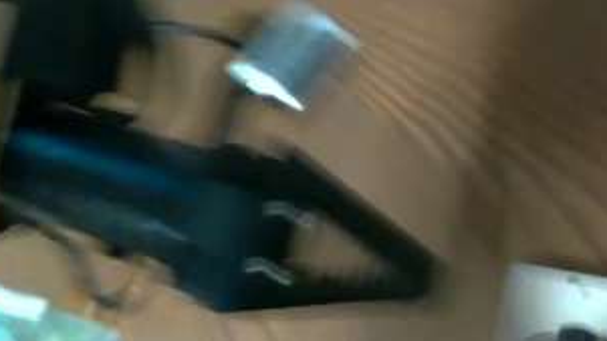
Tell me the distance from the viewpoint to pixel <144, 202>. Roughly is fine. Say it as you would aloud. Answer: twenty-five centimetres
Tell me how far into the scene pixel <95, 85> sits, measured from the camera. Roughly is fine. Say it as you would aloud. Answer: twenty-six centimetres
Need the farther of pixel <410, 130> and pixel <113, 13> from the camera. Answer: pixel <410, 130>
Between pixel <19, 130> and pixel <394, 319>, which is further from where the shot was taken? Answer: pixel <394, 319>
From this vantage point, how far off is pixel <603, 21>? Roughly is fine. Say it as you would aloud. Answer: thirty-five centimetres
